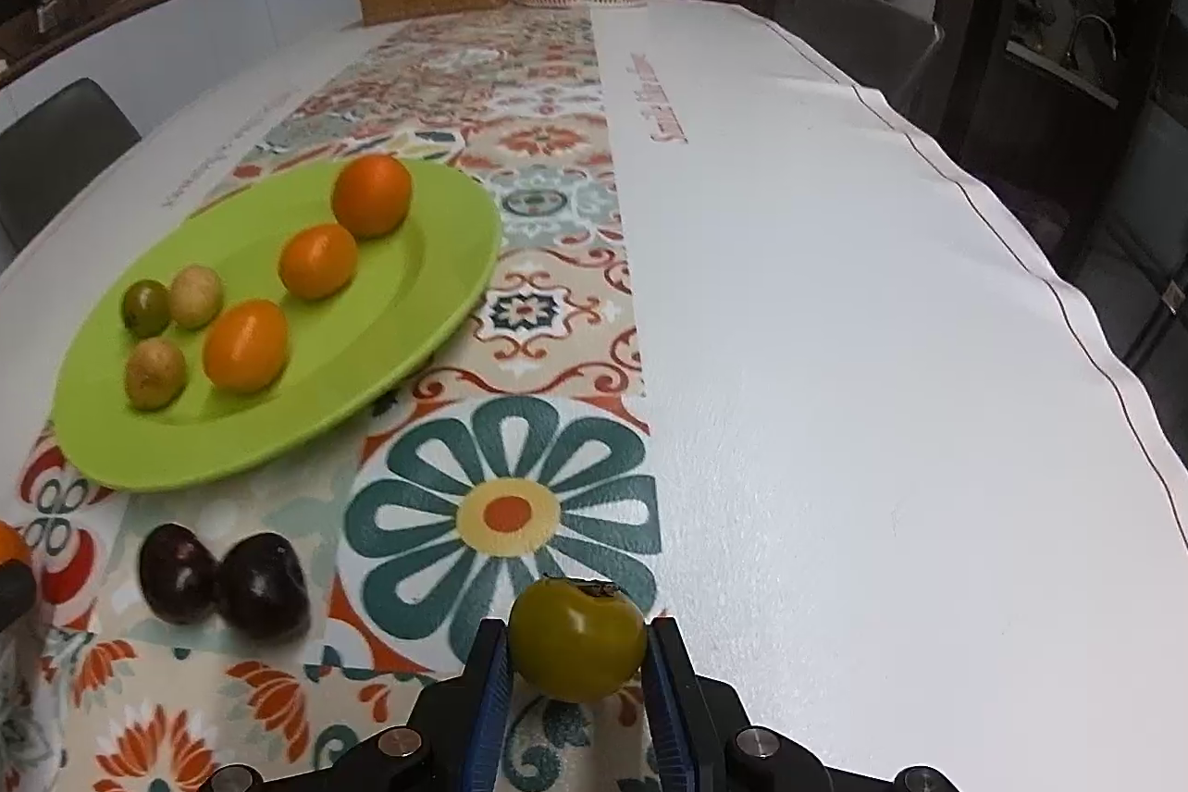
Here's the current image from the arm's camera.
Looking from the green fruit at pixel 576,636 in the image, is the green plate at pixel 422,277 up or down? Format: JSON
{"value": "up"}

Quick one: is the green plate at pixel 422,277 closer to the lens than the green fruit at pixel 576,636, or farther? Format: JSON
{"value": "farther"}

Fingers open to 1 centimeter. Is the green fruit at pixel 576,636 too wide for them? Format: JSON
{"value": true}

